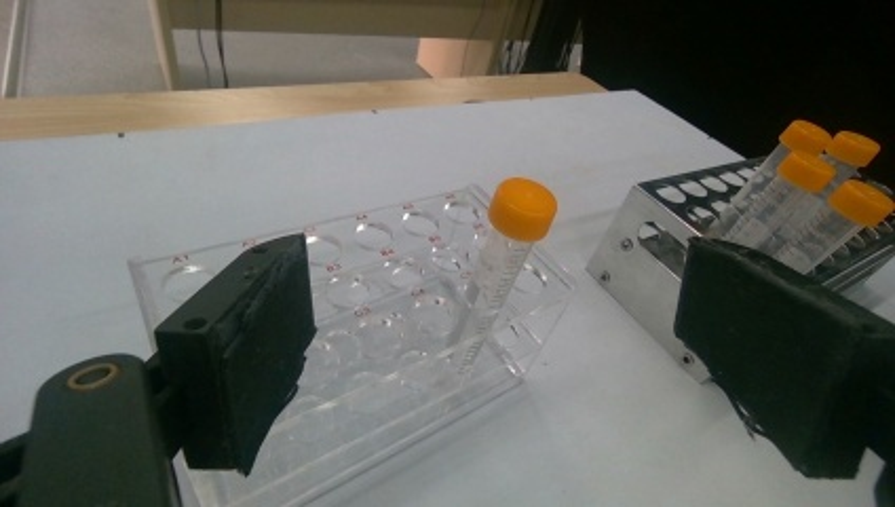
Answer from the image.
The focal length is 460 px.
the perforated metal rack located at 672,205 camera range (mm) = 265
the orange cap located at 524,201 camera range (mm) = 147
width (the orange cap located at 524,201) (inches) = 0.7
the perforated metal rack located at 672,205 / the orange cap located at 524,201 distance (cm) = 15.9
